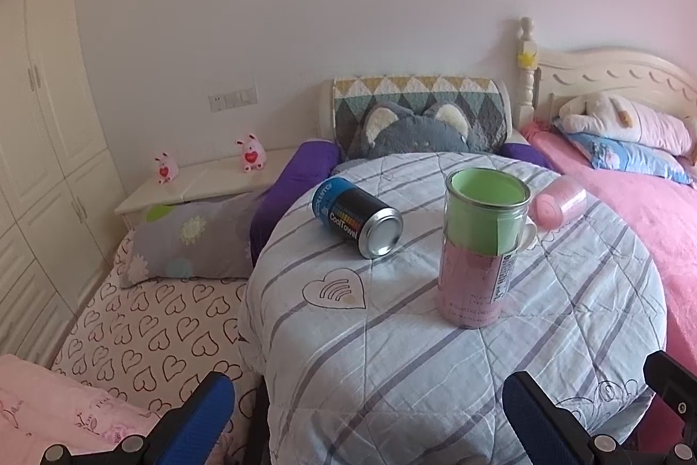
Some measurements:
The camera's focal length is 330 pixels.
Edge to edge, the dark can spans 57 mm.
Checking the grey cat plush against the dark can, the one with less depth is the dark can.
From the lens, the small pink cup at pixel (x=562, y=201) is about 363 mm away.
